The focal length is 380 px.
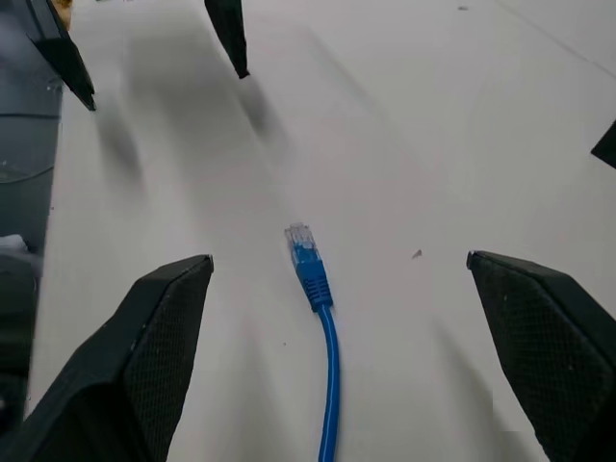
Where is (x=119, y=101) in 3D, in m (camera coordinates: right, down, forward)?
(-0.115, -0.082, 0.237)

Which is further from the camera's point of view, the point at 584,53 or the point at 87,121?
the point at 584,53

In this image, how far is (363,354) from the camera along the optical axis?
150 millimetres

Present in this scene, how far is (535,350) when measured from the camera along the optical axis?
0.240ft

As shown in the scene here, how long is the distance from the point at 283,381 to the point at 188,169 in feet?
0.408

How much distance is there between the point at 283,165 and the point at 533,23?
278 mm

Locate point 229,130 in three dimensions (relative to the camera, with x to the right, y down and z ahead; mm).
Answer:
(-44, -60, 228)

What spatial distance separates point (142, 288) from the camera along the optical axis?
75 mm

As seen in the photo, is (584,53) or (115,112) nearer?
(115,112)

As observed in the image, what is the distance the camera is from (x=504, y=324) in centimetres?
8.5

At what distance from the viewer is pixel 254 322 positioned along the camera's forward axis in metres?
0.156

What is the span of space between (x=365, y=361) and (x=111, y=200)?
14.6cm

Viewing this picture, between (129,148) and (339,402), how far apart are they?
0.174m

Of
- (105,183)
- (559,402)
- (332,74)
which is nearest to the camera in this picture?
(559,402)

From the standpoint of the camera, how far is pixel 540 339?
2.81 inches

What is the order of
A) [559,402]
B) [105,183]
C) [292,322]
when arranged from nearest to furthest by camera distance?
1. [559,402]
2. [292,322]
3. [105,183]

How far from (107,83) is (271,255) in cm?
17.3

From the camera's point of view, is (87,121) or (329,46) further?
(329,46)

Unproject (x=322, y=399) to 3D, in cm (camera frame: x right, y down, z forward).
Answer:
(0.7, 6.2, 14.0)

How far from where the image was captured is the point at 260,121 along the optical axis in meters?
0.233

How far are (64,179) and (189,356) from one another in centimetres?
16.4

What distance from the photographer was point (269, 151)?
0.718 ft

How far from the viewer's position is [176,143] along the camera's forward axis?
0.718 feet
